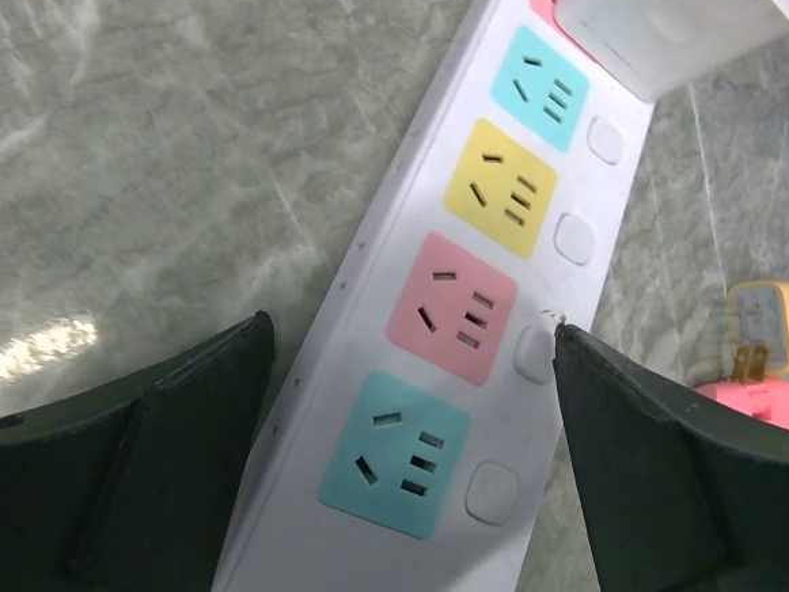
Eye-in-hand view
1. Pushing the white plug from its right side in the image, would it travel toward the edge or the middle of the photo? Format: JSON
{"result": "the middle"}
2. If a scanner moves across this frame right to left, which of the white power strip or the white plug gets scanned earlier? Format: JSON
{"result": "the white plug"}
